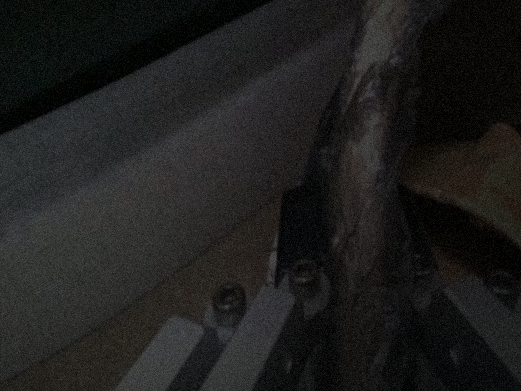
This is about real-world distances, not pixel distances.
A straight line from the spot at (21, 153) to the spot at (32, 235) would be 54 millimeters long.
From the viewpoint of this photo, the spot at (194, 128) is 385 millimeters away.
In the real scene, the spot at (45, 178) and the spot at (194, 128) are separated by 127 millimeters, point to point.
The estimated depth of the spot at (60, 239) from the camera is 362 millimeters.
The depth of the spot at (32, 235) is 347 millimeters.
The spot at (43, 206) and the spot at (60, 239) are 28 millimeters apart.
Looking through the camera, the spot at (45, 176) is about 340 millimeters away.
